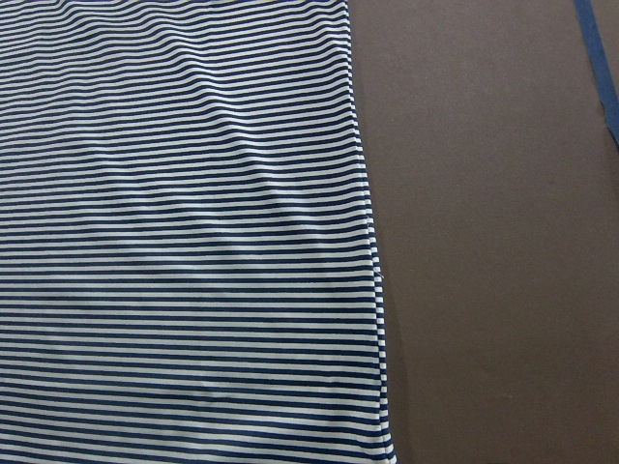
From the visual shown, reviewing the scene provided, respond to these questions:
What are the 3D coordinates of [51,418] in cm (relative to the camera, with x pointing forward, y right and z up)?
(29.8, -17.3, -12.6)

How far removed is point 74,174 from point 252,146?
0.14 metres

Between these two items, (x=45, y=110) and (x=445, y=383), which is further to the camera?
(x=45, y=110)

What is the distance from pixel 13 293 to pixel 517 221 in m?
0.36

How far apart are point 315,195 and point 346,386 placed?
12.2cm

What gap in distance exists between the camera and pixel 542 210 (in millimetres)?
268

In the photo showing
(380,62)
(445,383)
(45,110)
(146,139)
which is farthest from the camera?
(45,110)

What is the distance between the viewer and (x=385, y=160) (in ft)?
0.97

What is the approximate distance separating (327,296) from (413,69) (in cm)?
16.6

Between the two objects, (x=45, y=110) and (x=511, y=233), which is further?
(x=45, y=110)

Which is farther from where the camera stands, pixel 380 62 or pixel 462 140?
pixel 380 62

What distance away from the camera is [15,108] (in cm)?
37.6

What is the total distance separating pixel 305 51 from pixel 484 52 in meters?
0.12

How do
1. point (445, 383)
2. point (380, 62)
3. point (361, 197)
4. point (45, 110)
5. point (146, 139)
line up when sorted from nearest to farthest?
point (445, 383) → point (361, 197) → point (380, 62) → point (146, 139) → point (45, 110)

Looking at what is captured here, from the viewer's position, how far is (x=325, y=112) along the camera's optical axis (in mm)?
313

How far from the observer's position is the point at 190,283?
303mm

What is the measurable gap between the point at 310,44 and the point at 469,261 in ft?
0.63

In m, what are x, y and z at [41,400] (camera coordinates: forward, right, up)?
(0.303, -0.183, -0.116)

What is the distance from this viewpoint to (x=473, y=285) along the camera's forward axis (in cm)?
26.6

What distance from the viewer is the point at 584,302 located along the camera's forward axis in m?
0.25

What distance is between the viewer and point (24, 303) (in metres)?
0.33

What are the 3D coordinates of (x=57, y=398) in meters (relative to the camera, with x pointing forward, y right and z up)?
(0.301, -0.171, -0.114)

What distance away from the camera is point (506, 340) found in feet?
0.84
